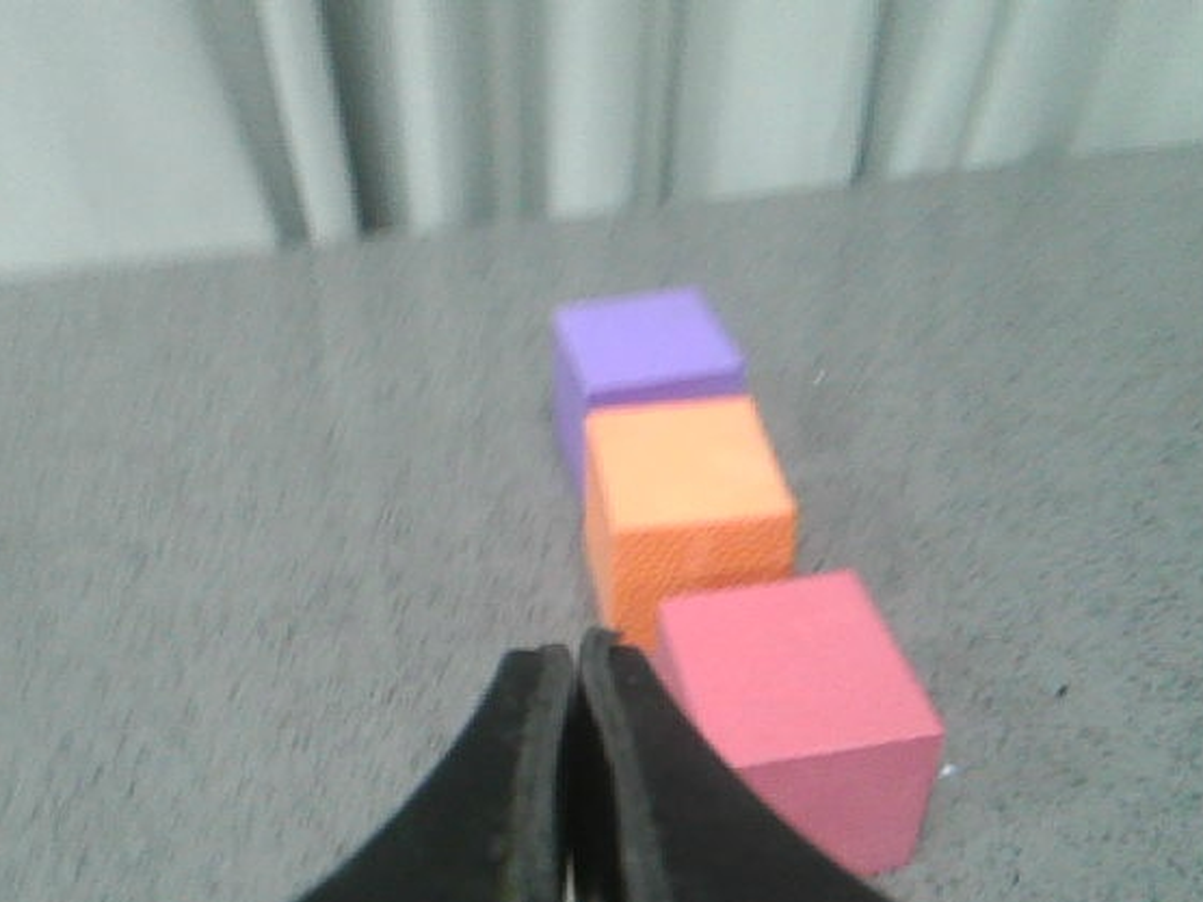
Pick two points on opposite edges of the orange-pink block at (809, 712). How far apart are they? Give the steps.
True size: about 8.6 cm
Edge pixels: (739, 590), (897, 865)
Size in pixels = sqrt((897 - 739)^2 + (865 - 590)^2) = 317 px
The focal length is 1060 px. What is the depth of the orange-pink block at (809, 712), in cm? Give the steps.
Distance = focal length * true size / size in pixels = 1060 * 8.6 / 317 = 28.8 cm
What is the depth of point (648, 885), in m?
0.072
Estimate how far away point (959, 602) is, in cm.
37.6
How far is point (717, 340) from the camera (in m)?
0.410
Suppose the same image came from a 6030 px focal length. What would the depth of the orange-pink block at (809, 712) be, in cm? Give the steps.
Distance = focal length * true size / size in pixels = 6030 * 8.6 / 317 = 163.6 cm
